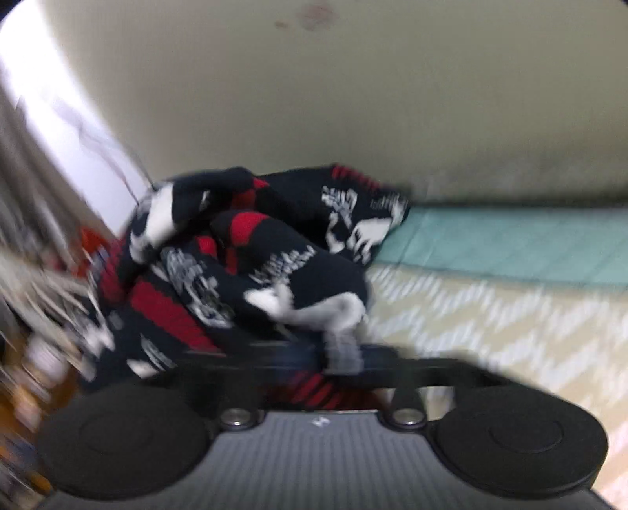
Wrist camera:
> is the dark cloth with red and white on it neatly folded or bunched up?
it's bunched up in a loose heap.
> Next: the spot near (490, 314) or the spot at pixel (433, 86), which is closer to the camera?
The spot near (490, 314).
> Compare the depth of the spot at pixel (540, 344) and the spot at pixel (376, 235). Which is farther?
The spot at pixel (376, 235).
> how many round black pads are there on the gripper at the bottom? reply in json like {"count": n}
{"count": 2}
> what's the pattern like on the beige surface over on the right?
white zigzag-like marks
